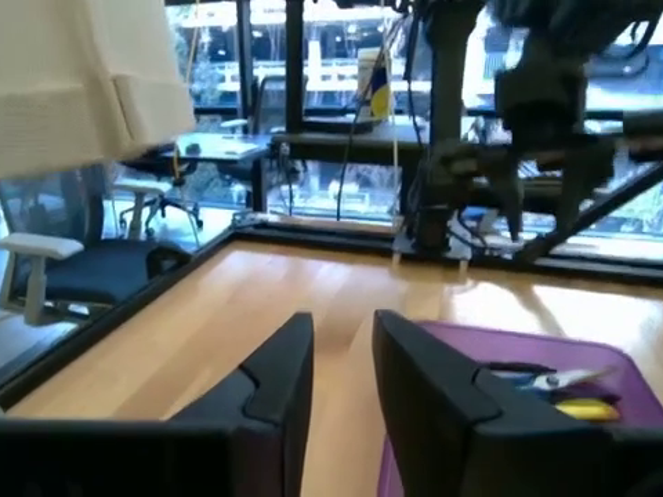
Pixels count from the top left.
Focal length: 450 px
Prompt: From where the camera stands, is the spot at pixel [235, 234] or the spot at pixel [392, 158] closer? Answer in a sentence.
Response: From the camera's viewpoint, the closer of the spot at pixel [235, 234] and the spot at pixel [392, 158] is the spot at pixel [235, 234].

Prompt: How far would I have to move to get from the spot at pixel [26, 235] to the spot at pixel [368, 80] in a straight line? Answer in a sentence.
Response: The actual distance between the spot at pixel [26, 235] and the spot at pixel [368, 80] is close to 48.5 inches.

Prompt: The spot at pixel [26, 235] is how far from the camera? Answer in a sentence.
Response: The spot at pixel [26, 235] sits 56.0 inches from the camera.

